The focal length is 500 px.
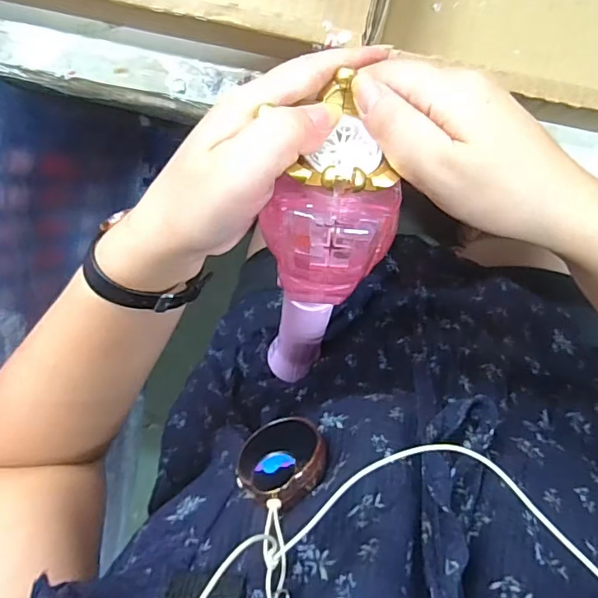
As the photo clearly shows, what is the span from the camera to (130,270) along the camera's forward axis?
242 mm

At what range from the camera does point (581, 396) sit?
34.1 centimetres

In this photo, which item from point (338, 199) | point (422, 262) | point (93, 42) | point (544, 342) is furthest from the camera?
point (422, 262)

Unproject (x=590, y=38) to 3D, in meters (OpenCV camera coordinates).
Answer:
(0.187, -0.168, 0.287)

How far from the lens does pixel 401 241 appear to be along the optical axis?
498mm

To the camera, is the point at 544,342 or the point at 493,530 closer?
the point at 493,530

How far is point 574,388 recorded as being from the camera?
1.138 feet

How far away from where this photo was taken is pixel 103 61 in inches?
13.38

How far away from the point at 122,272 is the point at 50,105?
0.243 meters

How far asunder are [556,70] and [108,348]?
1.042 ft

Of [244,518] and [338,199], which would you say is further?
[244,518]

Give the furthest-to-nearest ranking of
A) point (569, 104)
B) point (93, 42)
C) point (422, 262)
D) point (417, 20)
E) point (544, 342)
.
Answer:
point (422, 262), point (544, 342), point (93, 42), point (417, 20), point (569, 104)

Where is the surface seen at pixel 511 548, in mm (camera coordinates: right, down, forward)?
(96, 111, 230)

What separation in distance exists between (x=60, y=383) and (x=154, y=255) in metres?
0.100

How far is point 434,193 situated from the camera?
0.202 m

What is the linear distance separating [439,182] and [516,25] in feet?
0.584

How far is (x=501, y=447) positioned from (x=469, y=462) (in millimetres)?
31

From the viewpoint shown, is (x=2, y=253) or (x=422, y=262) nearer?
(x=2, y=253)

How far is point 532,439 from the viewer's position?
0.964 ft

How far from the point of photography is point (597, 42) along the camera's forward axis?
28.6 cm

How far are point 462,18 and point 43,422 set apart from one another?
345 millimetres

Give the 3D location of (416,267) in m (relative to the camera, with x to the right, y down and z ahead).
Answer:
(0.120, -0.034, 0.492)

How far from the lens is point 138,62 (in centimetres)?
33.8
